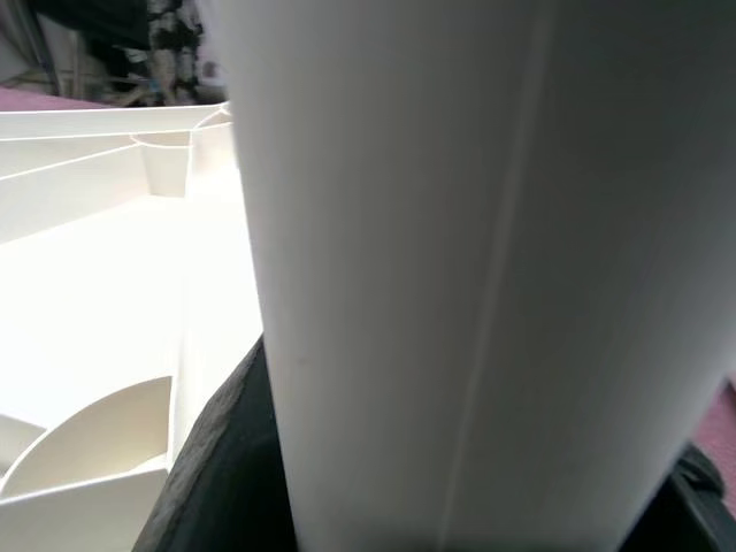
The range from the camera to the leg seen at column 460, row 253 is 5.0 centimetres.
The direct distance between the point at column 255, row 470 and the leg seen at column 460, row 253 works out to 3.9 centimetres.
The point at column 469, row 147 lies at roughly 4.5 centimetres from the camera.
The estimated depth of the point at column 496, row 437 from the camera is 6.1 centimetres.
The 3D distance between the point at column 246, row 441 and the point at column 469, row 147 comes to 4.6 centimetres.
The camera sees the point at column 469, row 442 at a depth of 6.1 centimetres.
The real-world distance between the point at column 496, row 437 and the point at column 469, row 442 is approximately 0.3 centimetres.
